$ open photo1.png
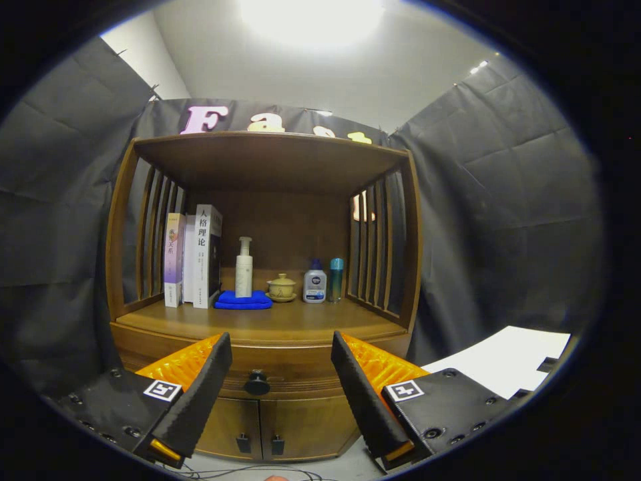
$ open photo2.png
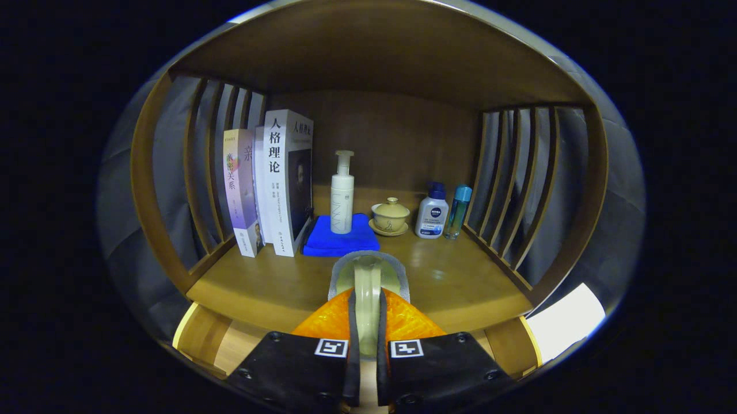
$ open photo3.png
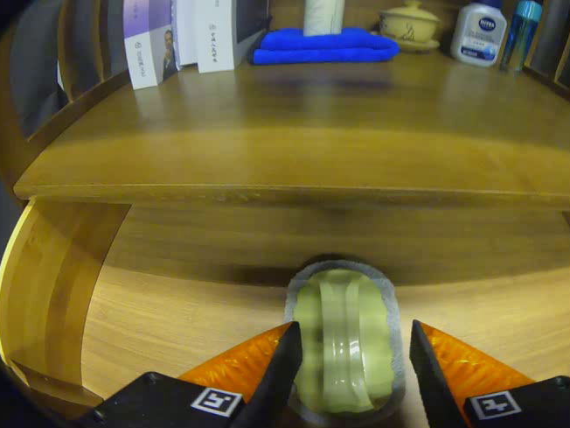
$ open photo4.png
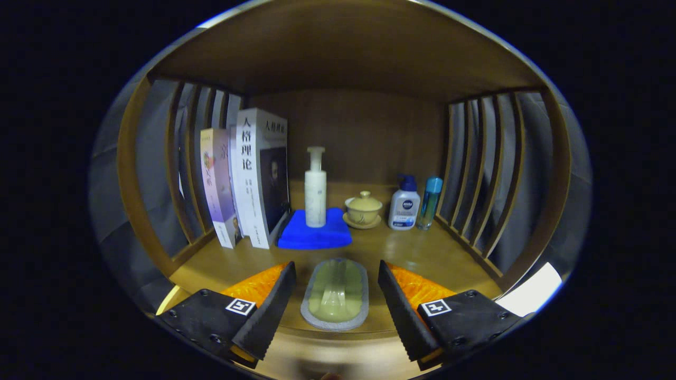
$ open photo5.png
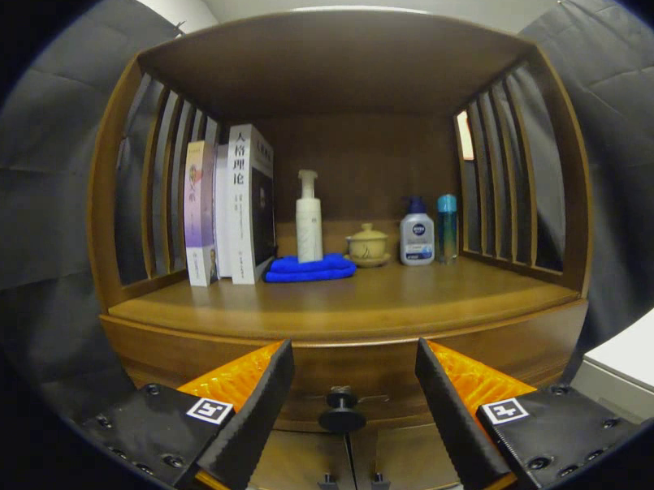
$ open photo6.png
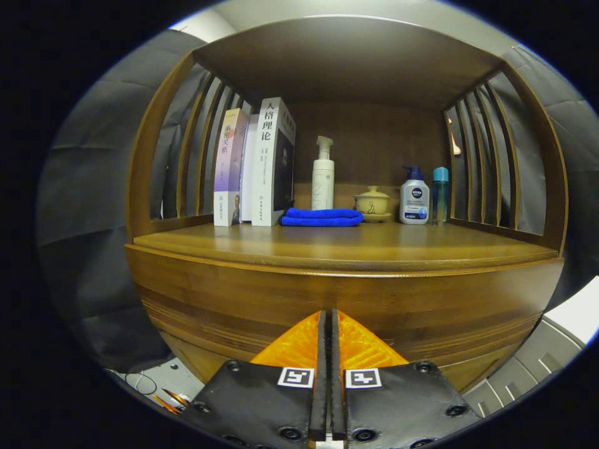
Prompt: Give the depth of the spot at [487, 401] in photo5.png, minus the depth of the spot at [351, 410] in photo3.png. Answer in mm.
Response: -32 mm.

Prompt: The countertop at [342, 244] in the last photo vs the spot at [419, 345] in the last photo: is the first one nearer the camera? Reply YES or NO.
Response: NO.

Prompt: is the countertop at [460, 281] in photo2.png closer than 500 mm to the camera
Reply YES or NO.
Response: YES.

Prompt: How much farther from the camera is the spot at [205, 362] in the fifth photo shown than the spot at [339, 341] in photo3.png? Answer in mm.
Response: 83 mm.

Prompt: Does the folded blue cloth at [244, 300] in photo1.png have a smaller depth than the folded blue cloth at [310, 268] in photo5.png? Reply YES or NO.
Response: NO.

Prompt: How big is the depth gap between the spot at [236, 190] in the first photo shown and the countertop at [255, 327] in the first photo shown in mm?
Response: About 273 mm.

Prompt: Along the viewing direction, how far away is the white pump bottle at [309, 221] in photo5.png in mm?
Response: About 439 mm.

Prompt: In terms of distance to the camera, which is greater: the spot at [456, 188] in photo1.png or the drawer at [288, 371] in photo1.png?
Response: The spot at [456, 188] in photo1.png.

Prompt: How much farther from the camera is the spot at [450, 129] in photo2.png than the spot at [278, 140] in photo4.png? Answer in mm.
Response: 76 mm.

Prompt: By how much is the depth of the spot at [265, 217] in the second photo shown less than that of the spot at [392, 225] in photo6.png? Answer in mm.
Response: 74 mm.

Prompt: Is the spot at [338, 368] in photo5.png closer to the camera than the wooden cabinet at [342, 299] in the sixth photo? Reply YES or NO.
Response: NO.

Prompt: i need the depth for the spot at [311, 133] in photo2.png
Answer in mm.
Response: About 346 mm.

